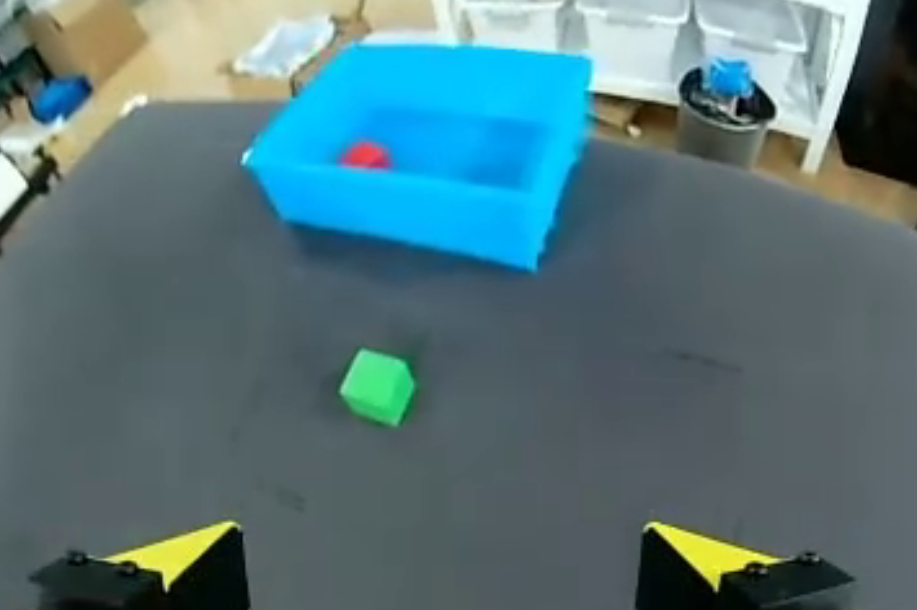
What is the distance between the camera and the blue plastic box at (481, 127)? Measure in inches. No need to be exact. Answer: 17
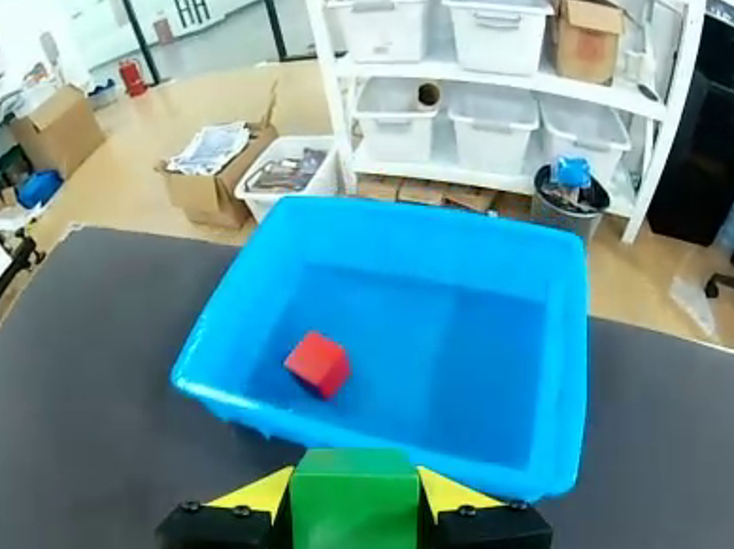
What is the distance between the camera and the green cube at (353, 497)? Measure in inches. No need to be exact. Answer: 4
